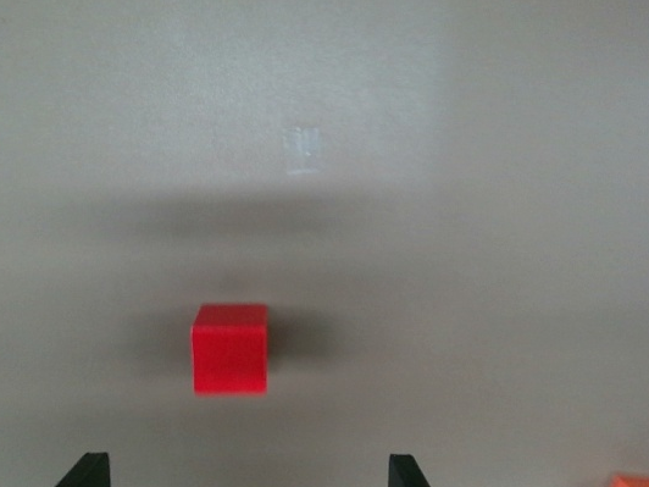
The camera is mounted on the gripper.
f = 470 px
Spatially speaking, is the red block at pixel (229, 330) on the right-hand side of the gripper? Answer yes or no.
Answer:
no
In which vertical direction within the image would the gripper move away from the red block at pixel (229, 330)?
Answer:
down
